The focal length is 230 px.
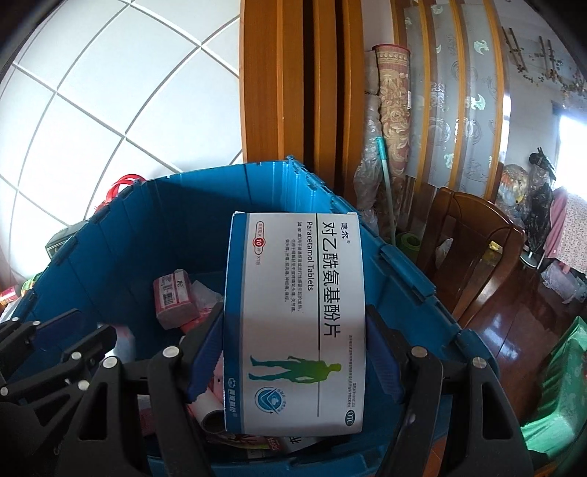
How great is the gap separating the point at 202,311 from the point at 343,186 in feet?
2.52

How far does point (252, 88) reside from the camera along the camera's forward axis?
0.60 metres

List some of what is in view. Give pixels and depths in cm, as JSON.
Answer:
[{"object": "white-and-blue paracetamol box", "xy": [297, 316], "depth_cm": 10.0}]

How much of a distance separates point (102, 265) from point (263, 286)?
33.5 cm

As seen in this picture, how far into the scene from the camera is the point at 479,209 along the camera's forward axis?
0.59m

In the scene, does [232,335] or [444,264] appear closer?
[232,335]

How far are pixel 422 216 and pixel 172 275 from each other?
1.30 metres

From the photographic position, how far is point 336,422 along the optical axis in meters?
0.08

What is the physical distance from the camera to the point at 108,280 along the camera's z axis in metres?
0.28

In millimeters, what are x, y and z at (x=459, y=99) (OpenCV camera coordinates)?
(794, -712, 672)

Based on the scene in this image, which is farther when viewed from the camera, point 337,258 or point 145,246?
point 145,246

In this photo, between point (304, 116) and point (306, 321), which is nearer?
point (306, 321)

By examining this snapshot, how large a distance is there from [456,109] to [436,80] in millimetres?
199

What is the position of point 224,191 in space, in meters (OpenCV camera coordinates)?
(-0.169, -0.141, 0.528)

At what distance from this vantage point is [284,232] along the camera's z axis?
115 millimetres

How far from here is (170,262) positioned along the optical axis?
21.85 inches

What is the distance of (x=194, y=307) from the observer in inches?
15.64

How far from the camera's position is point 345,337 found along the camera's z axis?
0.10 m
